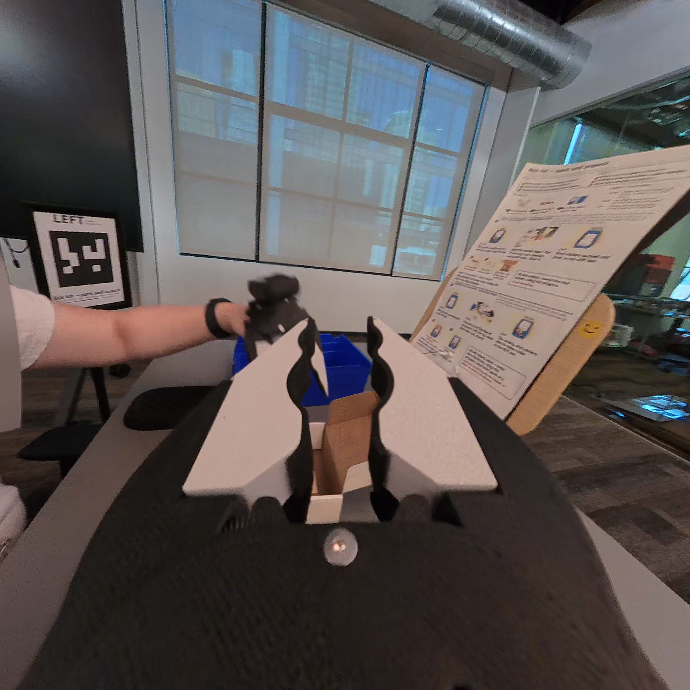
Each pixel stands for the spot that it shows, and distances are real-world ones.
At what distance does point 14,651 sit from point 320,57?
365.4 centimetres

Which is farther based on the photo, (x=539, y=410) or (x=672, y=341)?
(x=672, y=341)

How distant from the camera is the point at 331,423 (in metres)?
0.505

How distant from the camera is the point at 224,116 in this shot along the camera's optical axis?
2536mm

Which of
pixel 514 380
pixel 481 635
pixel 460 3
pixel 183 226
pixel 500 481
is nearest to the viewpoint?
pixel 481 635

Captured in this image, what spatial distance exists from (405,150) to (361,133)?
51.2 cm

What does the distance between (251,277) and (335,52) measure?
2.156m

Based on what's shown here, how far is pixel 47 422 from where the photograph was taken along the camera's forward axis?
1.488 meters

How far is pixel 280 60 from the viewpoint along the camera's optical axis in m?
2.505

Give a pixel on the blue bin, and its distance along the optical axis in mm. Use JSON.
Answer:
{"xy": [343, 367], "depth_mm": 623}

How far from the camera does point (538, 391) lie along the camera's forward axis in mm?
396

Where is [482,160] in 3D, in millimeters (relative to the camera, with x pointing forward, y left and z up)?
(3243, -1540, 2067)

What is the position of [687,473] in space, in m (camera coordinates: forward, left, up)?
(1.790, -2.116, -0.794)

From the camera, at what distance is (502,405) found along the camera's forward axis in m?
0.424

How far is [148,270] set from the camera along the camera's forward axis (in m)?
2.588

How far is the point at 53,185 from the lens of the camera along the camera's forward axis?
3.939 ft

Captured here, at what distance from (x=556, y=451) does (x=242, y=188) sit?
3304 millimetres

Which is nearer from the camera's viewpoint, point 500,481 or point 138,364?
point 500,481
